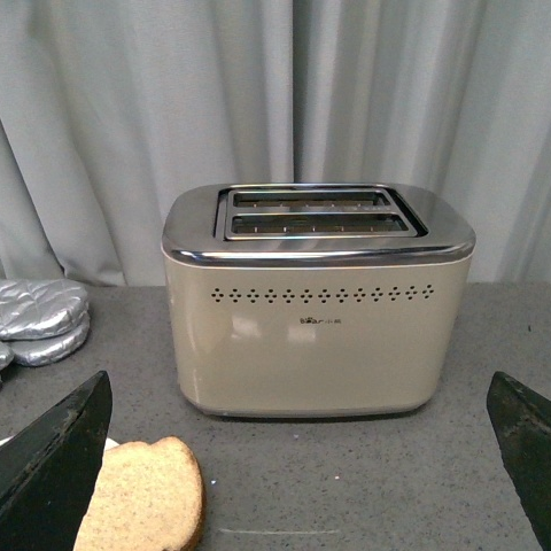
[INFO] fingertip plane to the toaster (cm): 21.8
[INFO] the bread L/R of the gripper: left
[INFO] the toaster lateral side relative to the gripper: right
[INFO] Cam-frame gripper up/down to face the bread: down
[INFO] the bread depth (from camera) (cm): 32.3
